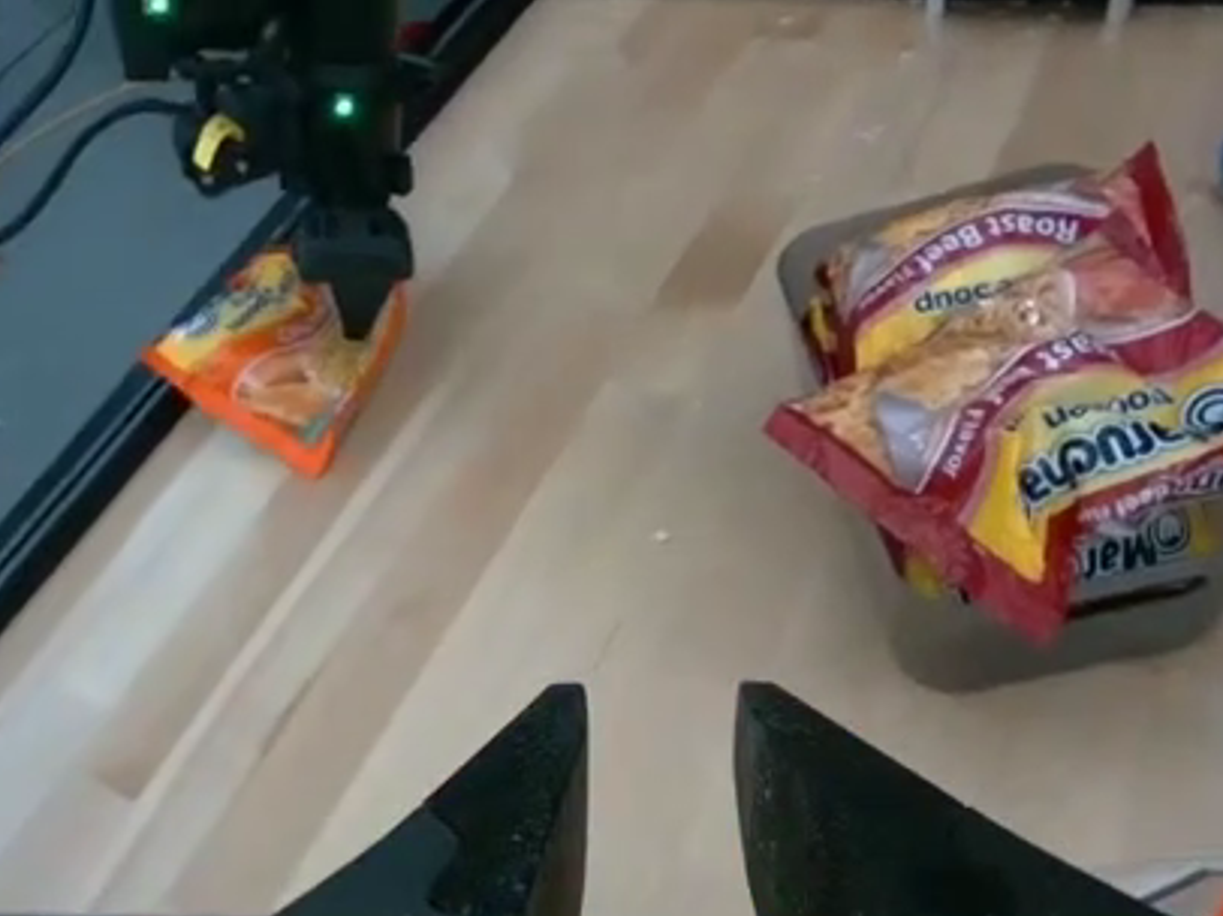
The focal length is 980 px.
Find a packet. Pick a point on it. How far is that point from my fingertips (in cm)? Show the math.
Where the fingertips would meet: at (656, 719), depth ≈ 11.0 cm
Packet: at (260, 360), depth ≈ 54.1 cm
Forward = object depth - fingertip depth = 54.1 - 11.0 = 43.1 cm
Right of the fingertips ≈ -18.0 cm
Down from the fingertips ≈ -12.4 cm
Total distance = √(forward² + right² + down²) = √(43.1² + (-18.0)² + (-12.4)²) = 48.3 cm
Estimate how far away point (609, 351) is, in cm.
52.7
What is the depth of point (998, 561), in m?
0.303
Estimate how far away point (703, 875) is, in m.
0.363
